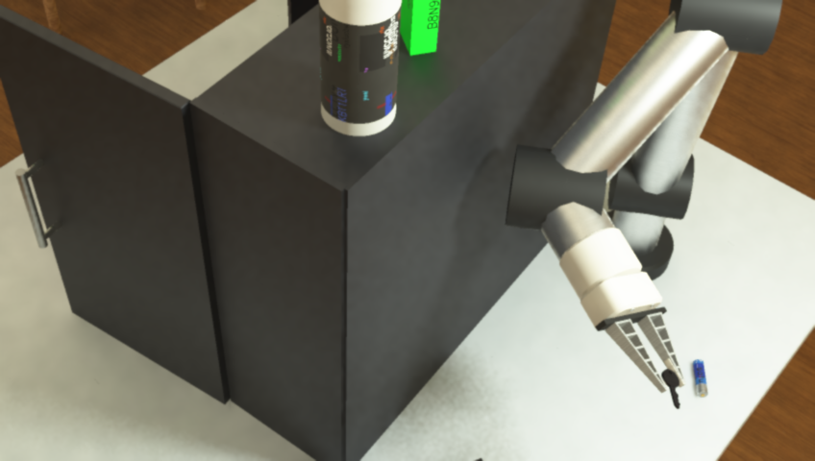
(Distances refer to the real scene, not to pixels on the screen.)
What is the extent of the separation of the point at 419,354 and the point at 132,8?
6.324 feet

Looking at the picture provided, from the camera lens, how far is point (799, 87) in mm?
2880

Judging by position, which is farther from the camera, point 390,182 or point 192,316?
point 192,316

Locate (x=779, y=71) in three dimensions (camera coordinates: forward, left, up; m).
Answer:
(2.918, -0.967, 0.413)

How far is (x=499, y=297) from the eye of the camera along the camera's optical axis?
151.6 cm

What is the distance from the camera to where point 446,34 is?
3.587ft

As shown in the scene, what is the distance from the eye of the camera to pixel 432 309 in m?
1.301

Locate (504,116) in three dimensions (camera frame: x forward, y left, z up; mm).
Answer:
(1186, -102, 120)

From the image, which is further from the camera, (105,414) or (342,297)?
(105,414)

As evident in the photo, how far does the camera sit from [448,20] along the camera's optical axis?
3.631ft

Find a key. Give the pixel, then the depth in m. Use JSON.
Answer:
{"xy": [672, 382], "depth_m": 1.101}

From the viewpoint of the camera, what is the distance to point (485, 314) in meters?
1.502

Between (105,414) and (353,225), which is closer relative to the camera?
(353,225)

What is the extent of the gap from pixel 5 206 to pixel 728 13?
102.5cm

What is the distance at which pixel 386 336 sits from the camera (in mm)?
1216

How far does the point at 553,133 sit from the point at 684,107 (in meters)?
0.171

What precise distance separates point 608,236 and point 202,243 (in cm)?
41.5

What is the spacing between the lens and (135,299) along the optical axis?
1333 mm
